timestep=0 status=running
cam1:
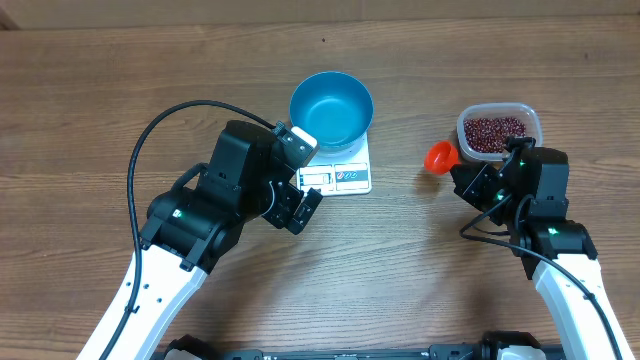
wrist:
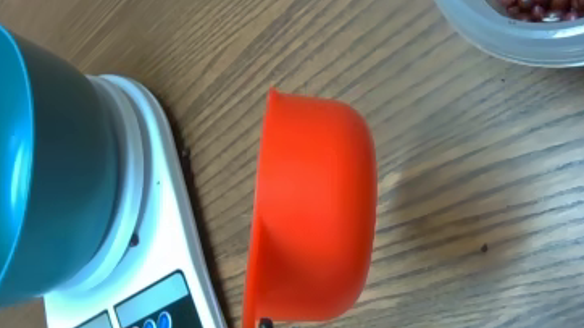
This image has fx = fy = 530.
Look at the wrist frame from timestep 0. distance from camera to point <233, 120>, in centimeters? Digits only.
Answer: 31.0
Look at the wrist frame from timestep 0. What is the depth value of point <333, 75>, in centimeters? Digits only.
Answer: 27.3
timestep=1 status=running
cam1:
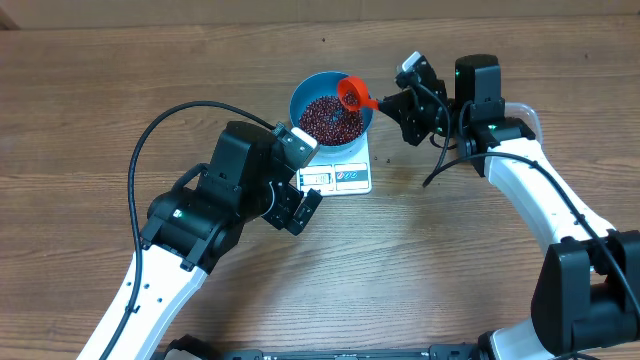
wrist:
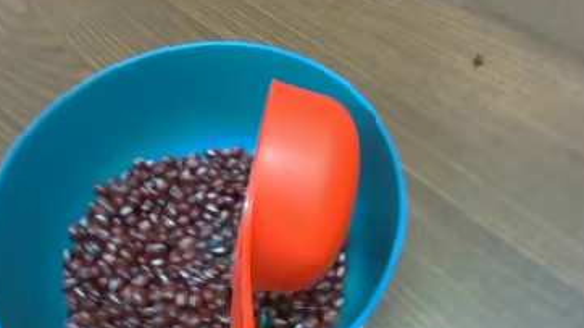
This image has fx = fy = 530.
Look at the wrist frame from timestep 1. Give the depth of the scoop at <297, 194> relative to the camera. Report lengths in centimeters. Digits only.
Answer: 12.9
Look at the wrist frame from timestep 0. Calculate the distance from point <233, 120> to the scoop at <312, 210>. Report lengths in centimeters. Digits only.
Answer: 19.2
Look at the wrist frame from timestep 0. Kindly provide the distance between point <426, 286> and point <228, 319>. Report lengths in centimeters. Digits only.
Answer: 12.0
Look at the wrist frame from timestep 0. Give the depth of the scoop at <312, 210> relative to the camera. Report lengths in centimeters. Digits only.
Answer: 12.6
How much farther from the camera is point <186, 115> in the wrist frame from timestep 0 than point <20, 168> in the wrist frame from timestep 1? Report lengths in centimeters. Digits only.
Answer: 11.2
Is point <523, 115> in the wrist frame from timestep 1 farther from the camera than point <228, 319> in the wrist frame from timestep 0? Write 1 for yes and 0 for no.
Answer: 1
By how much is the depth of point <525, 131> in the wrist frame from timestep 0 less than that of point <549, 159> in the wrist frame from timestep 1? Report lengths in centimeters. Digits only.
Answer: 12.2
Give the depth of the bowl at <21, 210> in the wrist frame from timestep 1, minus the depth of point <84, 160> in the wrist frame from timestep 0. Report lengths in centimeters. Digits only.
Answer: -4.6
